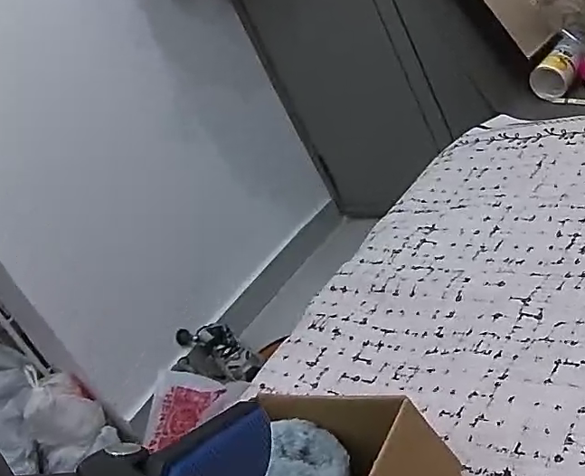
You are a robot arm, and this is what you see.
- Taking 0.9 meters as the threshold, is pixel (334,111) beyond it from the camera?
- Yes
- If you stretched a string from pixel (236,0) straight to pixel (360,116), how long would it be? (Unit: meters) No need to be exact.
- 0.4 meters
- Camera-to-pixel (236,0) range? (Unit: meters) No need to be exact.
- 1.6 meters
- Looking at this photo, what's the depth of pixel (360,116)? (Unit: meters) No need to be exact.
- 1.6 meters
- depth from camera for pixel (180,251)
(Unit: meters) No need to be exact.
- 1.6 meters
